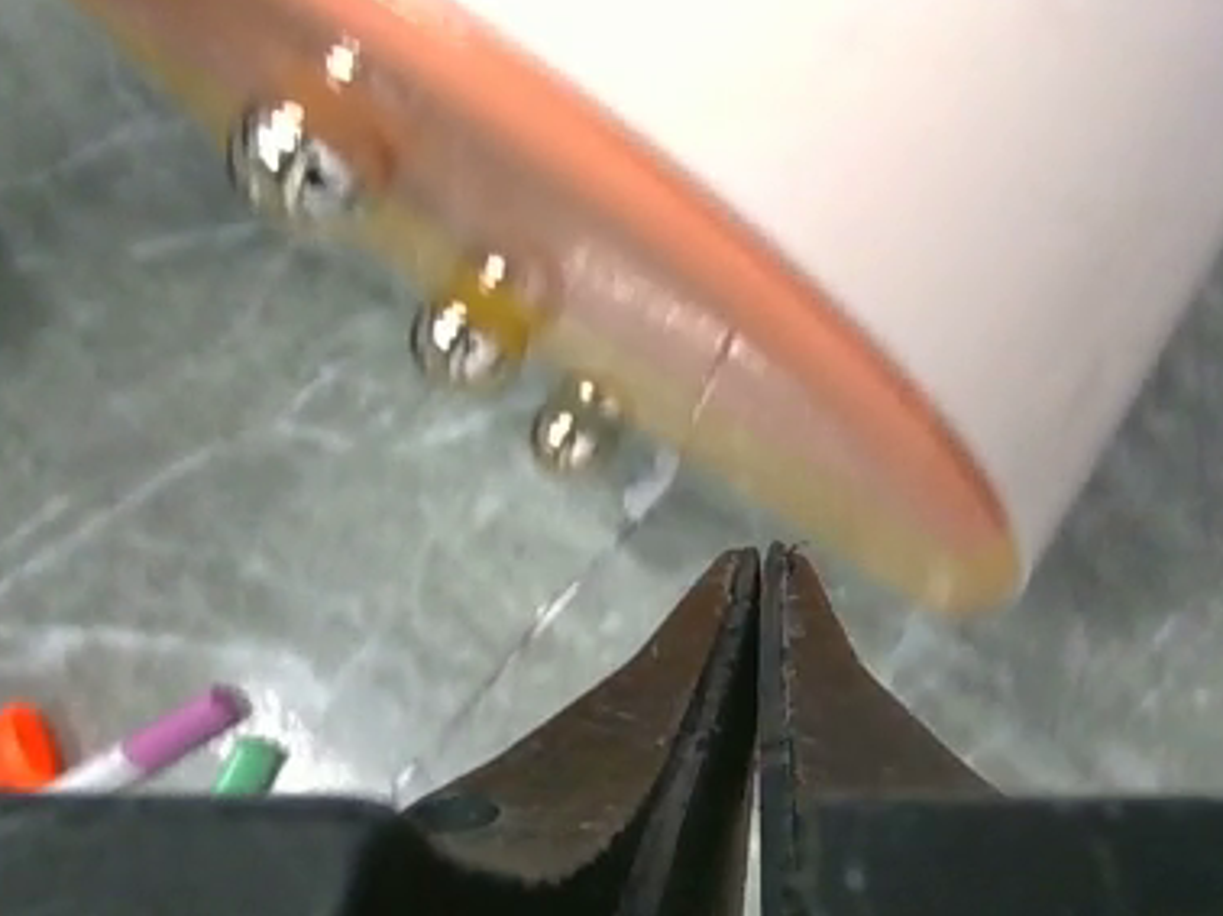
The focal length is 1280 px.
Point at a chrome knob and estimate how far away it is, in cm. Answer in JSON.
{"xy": [574, 432], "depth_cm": 32.3}
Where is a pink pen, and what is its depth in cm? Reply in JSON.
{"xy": [202, 720], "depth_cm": 37.1}
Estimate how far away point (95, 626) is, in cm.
39.1
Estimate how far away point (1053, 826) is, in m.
0.034
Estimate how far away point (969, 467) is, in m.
0.172
